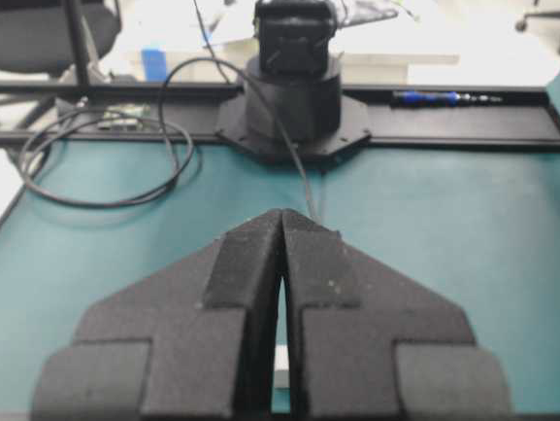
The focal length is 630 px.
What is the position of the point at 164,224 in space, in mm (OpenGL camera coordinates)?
(-113, -13, -619)

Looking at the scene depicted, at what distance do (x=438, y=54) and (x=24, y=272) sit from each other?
0.883 m

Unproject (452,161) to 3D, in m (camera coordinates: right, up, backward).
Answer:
(0.199, 0.056, -0.725)

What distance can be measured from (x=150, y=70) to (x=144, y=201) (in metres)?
0.643

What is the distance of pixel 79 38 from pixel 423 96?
460 millimetres

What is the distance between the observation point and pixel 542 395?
436 millimetres

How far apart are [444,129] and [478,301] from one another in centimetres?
30.4

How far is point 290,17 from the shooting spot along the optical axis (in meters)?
0.597

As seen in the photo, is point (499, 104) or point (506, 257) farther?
point (499, 104)

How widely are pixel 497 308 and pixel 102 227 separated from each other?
1.214ft

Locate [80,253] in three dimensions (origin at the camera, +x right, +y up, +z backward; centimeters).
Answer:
(-18.2, -3.9, -57.7)

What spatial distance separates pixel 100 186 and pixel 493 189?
16.57 inches

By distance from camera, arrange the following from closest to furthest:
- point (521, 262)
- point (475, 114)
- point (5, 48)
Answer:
point (521, 262)
point (475, 114)
point (5, 48)

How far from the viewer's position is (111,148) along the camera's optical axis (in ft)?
2.459

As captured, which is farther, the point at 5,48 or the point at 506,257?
the point at 5,48

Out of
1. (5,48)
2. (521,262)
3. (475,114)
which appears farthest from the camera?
(5,48)

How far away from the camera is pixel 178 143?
0.755 meters

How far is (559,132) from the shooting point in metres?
0.762

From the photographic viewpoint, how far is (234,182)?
2.261ft

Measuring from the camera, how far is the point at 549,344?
0.476 meters

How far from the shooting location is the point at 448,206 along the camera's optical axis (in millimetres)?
642

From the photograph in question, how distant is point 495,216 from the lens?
62.8 cm
